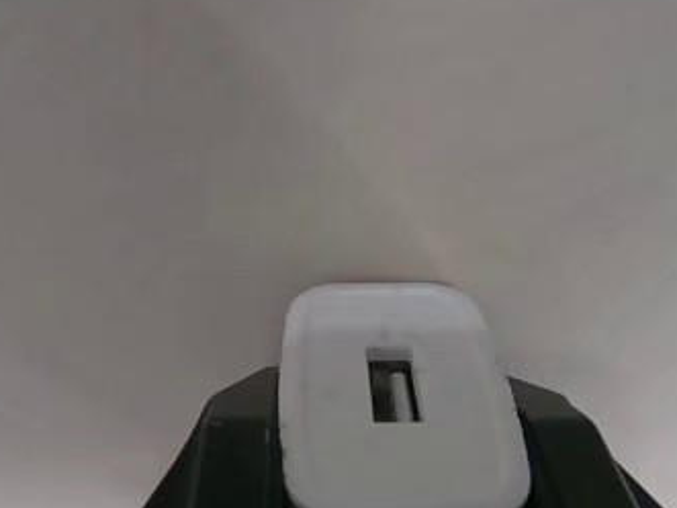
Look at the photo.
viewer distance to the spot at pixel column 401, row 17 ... 79mm
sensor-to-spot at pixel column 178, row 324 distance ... 97mm
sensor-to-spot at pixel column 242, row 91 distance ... 83mm
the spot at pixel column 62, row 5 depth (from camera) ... 78mm
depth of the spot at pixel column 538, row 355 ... 100mm
